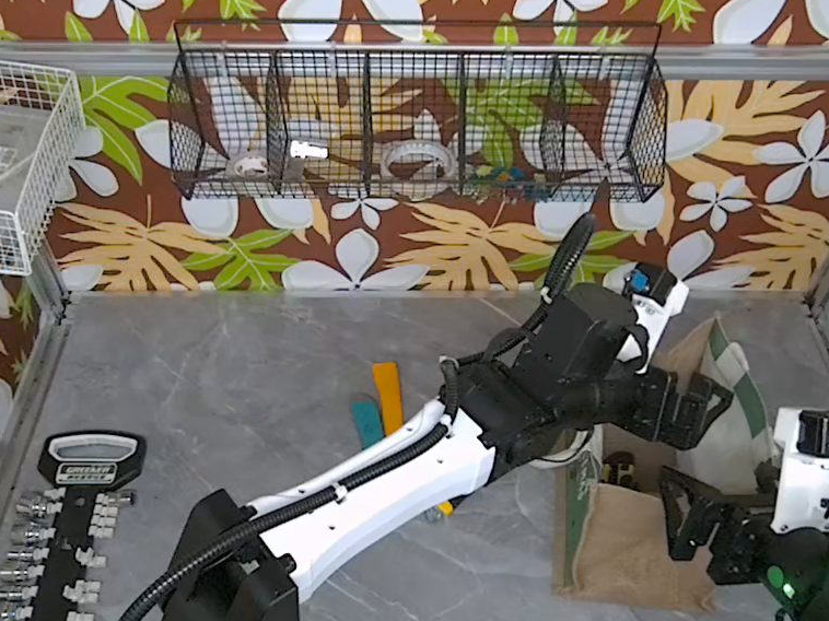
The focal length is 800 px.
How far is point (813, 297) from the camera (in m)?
1.251
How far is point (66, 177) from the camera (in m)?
1.101
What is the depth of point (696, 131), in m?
1.045
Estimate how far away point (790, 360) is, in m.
1.154
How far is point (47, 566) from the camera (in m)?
0.929
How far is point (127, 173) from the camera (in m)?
1.090
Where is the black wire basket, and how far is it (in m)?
(482, 108), 0.979 m
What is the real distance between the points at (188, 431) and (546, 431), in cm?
61.0
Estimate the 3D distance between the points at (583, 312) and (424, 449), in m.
0.160
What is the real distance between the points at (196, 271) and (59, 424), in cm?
30.9
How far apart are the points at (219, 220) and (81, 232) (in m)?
0.201
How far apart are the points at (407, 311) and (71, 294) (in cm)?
52.9
